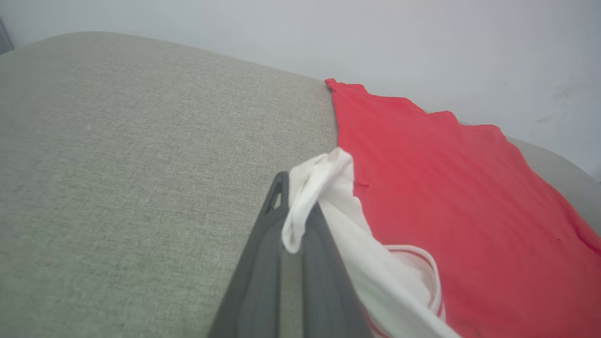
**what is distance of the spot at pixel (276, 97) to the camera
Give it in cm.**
29.7 cm.

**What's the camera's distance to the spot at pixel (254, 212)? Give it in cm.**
16.9 cm.

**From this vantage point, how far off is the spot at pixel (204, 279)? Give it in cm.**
13.3 cm.

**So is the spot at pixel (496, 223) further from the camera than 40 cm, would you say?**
No.

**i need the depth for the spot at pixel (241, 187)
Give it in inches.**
7.1 in.

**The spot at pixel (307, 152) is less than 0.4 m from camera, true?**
Yes.

